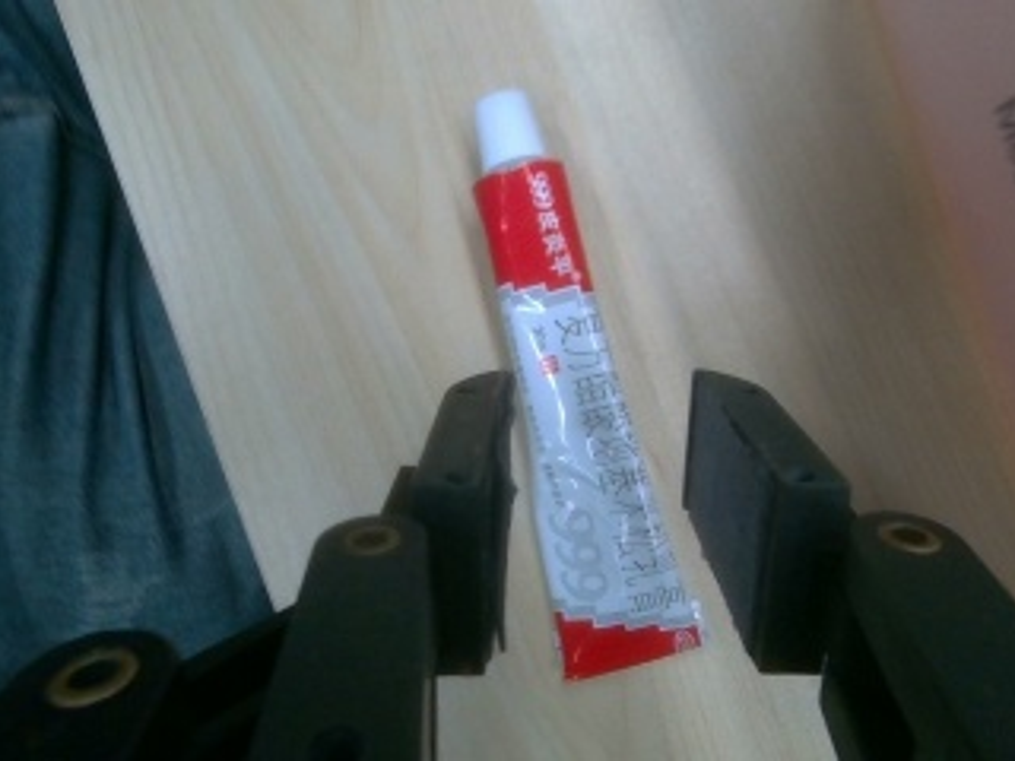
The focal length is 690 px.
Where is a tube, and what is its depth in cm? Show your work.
Position in the image: (626, 610)
Opposite edges: (522, 93), (636, 665)
Span in the image = sqrt((636 - 522)^2 + (665 - 93)^2) = 583 px
Real span ≈ 13.0 cm
Depth = focal length * real span / span in the image = 690 * 13.0 / 583 = 15.4 cm
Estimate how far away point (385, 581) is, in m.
0.062
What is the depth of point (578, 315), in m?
0.150
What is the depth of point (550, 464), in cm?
15.0
